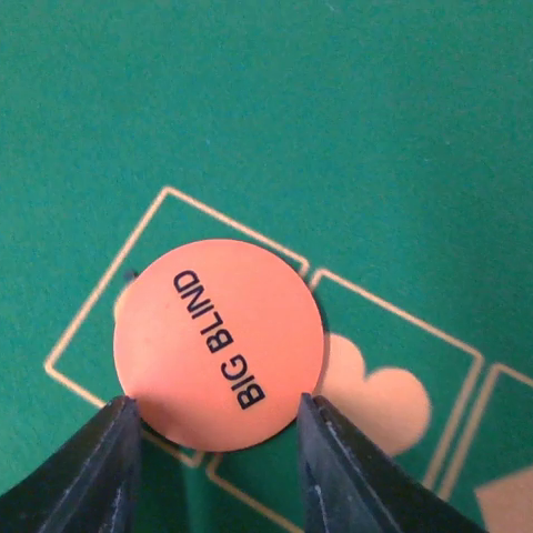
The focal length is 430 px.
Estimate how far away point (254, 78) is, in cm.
12.4
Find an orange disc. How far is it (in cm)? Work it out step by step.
Position in the image: (220, 347)
Edge pixels: (161, 257), (277, 431)
Size in the image = √((277 − 161)² + (431 − 257)²) = 209 px
Real size ≈ 4.8 cm
Depth = focal length × real size / size in the image = 430 × 4.8 / 209 = 9.9 cm
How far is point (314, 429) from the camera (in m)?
0.085
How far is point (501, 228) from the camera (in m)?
0.108
